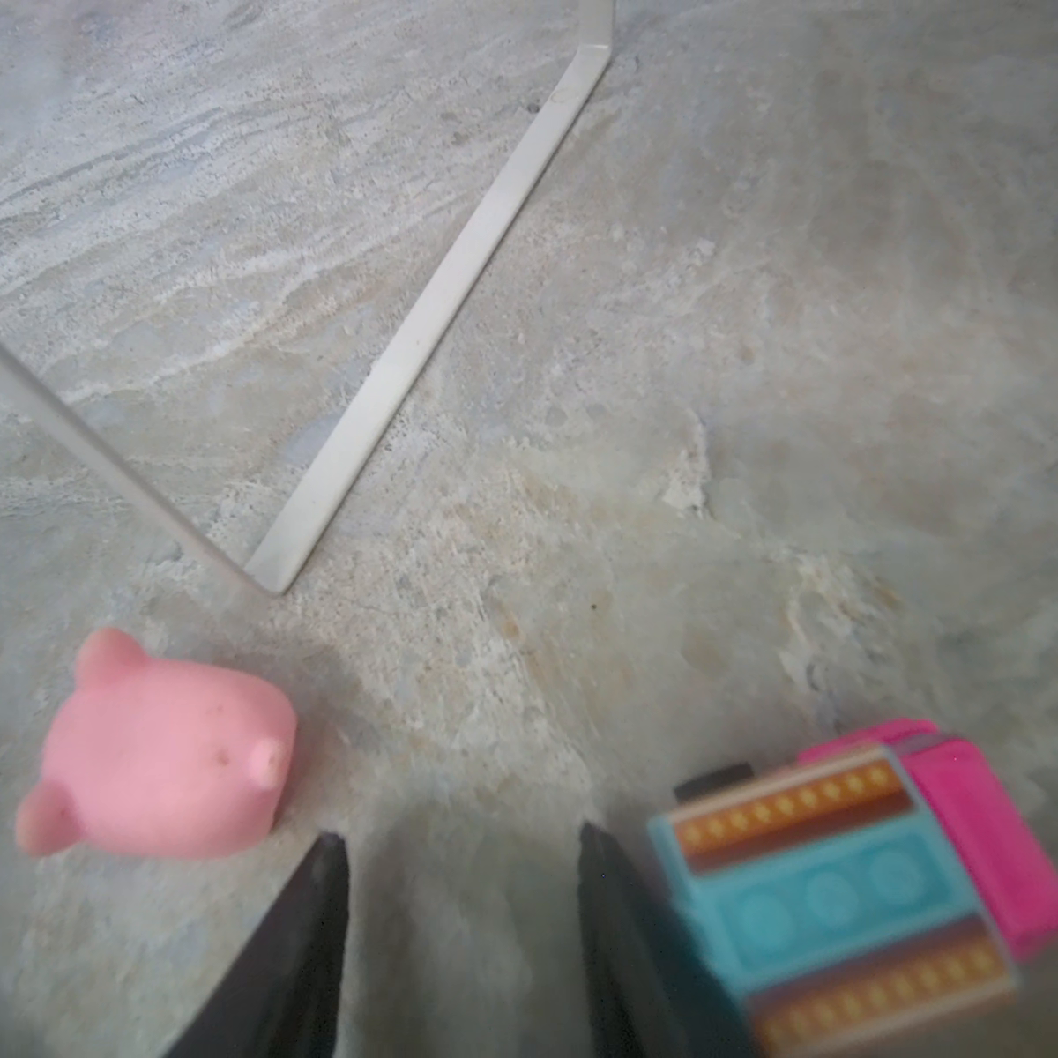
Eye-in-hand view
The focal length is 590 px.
How wide does the pink pig measure in cm? A rough figure will do. Number only.
4
